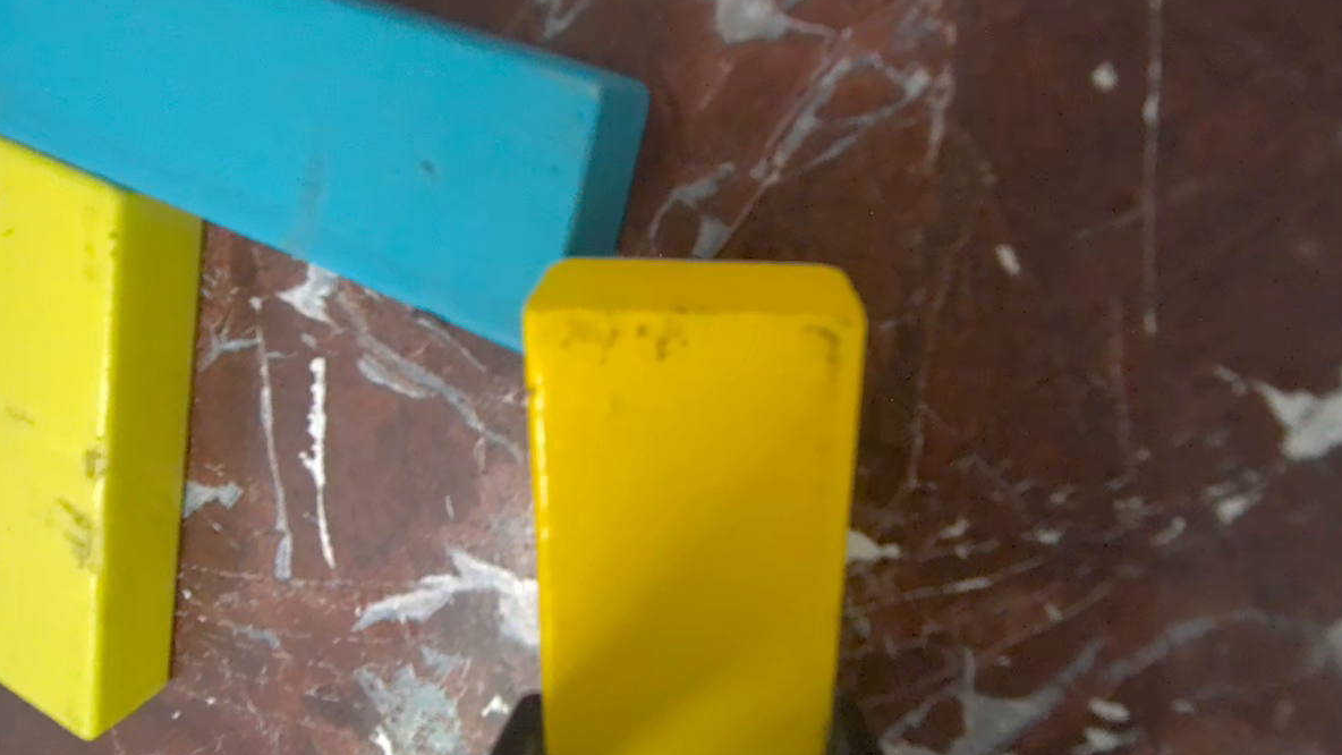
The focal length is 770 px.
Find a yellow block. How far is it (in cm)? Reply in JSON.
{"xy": [631, 378], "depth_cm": 6.5}
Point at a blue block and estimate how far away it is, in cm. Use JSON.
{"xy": [382, 141], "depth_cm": 8.5}
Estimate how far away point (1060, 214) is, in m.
0.078
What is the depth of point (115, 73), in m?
0.095
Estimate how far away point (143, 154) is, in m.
0.097
